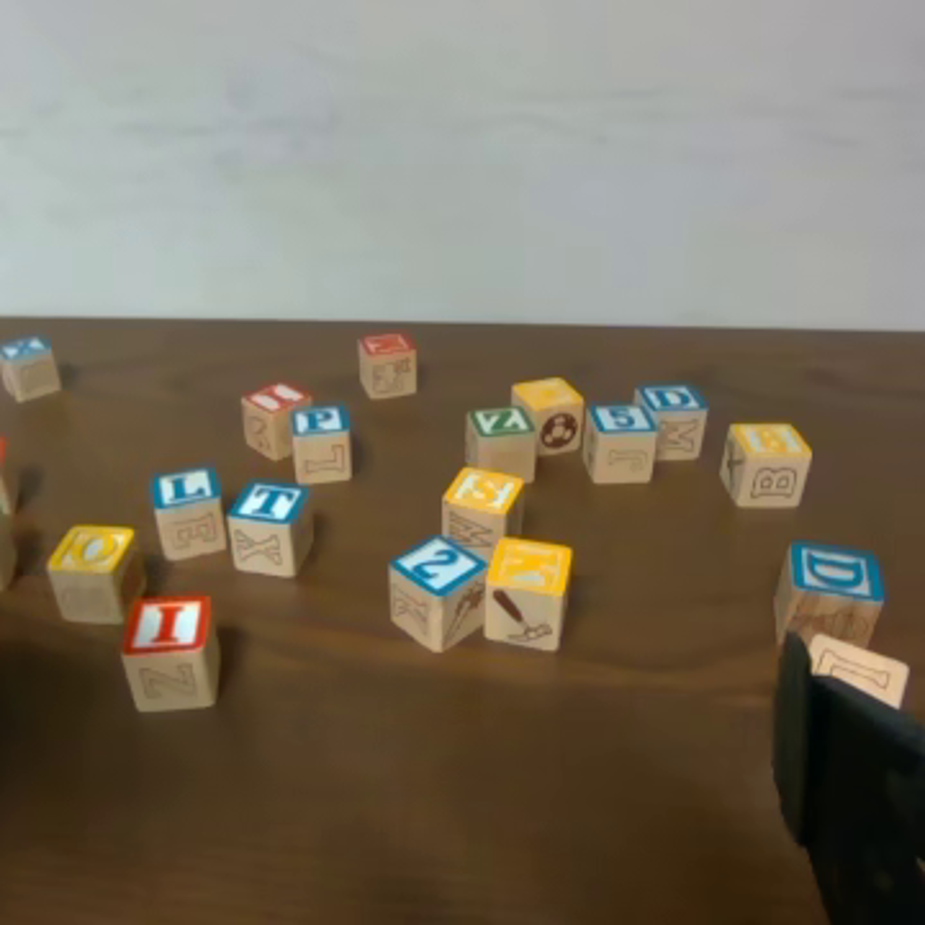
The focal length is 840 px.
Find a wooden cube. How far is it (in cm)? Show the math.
Pixel: (168, 653)
Edges: (166, 600), (176, 707)
Size in the image = √((176 − 166)² + (707 − 600)²) = 107 px
Physical size ≈ 4.0 cm
Depth = focal length × physical size / size in the image = 840 × 4.0 / 107 = 31.4 cm
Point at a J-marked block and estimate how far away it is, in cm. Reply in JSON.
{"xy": [831, 592], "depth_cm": 31.6}
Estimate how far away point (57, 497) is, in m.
0.444
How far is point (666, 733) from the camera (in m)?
0.295
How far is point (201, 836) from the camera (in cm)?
27.0
